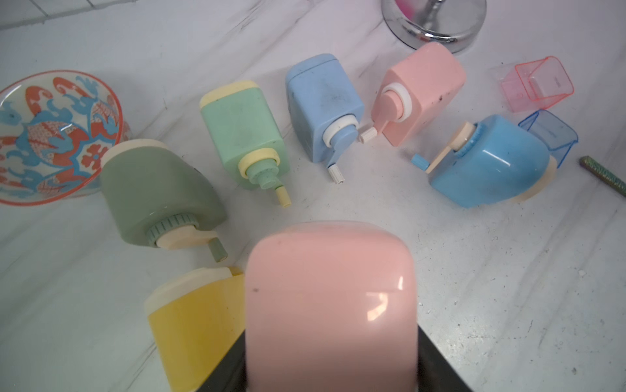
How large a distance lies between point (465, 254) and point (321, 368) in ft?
0.79

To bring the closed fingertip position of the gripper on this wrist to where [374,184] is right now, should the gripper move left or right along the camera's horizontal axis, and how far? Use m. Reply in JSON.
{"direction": "right", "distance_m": 0.057}

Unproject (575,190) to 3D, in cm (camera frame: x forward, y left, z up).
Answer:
(27.1, -31.1, 0.8)

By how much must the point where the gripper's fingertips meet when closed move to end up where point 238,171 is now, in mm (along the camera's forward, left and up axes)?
(85, 70, 70)

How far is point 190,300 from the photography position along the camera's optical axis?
13.8cm

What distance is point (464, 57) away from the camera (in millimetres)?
307

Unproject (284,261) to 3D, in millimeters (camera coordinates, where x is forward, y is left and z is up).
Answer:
(62, 11, -17)

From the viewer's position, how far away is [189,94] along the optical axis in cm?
26.1

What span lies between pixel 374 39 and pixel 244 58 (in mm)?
175

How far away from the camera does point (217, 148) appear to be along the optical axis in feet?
0.55

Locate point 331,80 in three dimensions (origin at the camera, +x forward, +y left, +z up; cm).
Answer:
(18.6, -0.6, 9.2)

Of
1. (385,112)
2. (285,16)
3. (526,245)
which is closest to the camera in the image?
(385,112)

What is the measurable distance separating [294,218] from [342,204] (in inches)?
2.11

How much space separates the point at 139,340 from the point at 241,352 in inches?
8.39

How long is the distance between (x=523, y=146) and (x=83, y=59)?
0.47 meters

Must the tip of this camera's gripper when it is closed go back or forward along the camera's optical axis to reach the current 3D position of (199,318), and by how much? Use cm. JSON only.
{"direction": "forward", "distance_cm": 4.2}

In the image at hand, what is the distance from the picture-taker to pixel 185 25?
28.4 cm

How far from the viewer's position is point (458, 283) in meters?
0.23

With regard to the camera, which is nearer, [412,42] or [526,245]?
[526,245]

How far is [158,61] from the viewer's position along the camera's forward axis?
0.27 metres

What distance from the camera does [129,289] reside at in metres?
0.21

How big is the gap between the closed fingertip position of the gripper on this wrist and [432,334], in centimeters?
18.2

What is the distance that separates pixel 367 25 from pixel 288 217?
10.71 inches

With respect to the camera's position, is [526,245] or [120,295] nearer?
[120,295]

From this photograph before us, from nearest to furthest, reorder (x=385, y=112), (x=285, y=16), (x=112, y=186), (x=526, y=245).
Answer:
(x=112, y=186)
(x=385, y=112)
(x=526, y=245)
(x=285, y=16)

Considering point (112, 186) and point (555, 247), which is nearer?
point (112, 186)

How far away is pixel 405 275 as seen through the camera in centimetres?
6.1
